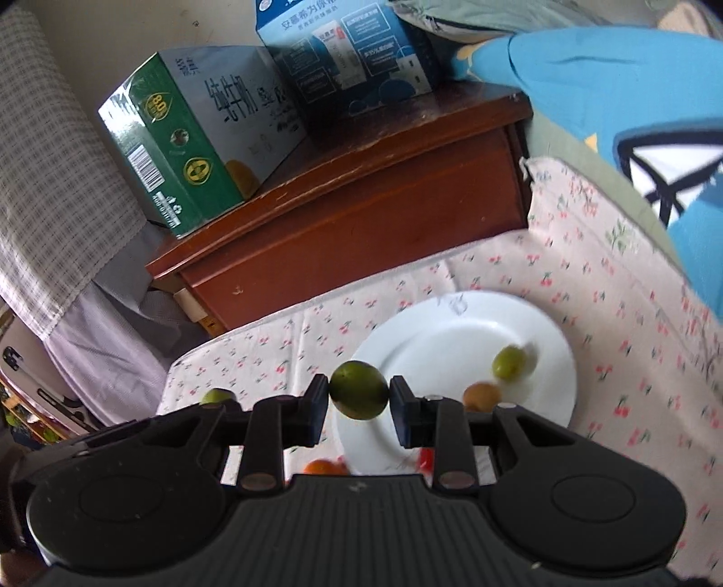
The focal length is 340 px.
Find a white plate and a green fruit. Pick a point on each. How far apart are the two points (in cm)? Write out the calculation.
White plate: at (443, 343), depth: about 30.1 cm
Green fruit: at (357, 386), depth: about 14.0 cm
Offset across the image: about 7.9 cm
Depth offset = 30.1 - 14.0 = 16.1 cm
Straight-line distance = sqrt(offset across the image^2 + depth offset^2) = sqrt(7.9^2 + 16.1^2) = 17.9 cm
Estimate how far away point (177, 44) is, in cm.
50.5
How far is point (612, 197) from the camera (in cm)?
18.8
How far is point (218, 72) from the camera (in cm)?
31.0
